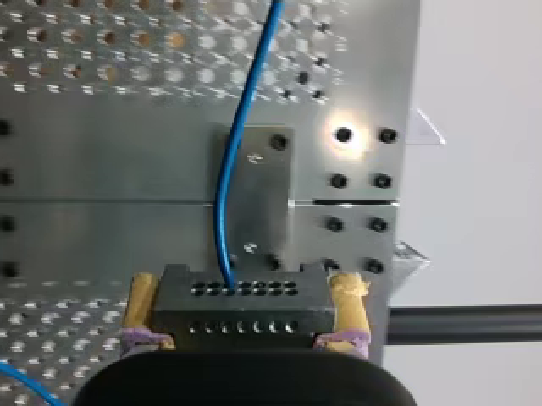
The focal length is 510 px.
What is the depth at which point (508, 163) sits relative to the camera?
0.392 metres

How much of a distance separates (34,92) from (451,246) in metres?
0.316

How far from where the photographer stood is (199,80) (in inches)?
12.47

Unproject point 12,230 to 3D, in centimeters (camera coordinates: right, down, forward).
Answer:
(-16.4, 1.8, 31.6)

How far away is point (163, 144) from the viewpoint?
0.320 metres

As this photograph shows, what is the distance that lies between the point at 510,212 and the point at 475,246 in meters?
0.036

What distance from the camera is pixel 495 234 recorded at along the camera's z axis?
1.327ft

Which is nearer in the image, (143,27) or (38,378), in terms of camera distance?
(143,27)

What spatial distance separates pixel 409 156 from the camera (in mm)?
383

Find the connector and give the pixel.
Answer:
(243,310)

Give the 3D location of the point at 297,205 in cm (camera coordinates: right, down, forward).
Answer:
(1.7, 0.2, 34.1)

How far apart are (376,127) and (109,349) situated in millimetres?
233

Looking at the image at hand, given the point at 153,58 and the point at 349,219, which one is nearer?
the point at 153,58

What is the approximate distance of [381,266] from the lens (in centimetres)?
35.5

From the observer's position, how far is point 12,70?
0.299 m

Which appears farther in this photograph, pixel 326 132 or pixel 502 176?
pixel 502 176

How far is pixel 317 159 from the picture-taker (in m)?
0.337

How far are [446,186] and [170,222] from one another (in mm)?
208
